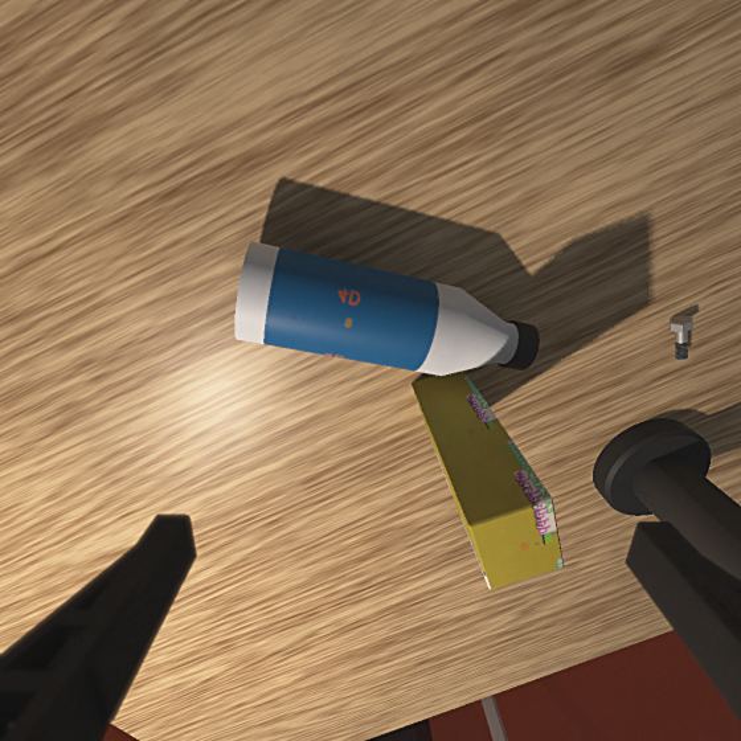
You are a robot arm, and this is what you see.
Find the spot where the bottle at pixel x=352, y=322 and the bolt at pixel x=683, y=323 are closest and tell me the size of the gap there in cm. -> 11.4
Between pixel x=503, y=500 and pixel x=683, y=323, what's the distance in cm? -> 20.8
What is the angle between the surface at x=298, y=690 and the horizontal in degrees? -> 0
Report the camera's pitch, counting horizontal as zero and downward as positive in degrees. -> 63
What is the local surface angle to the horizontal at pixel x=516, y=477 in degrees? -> 90
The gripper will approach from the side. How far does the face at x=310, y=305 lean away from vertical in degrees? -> 73
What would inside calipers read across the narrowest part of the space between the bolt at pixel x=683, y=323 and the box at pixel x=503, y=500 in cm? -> 14.9
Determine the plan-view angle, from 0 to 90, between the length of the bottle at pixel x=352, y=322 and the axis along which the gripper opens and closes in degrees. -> 13
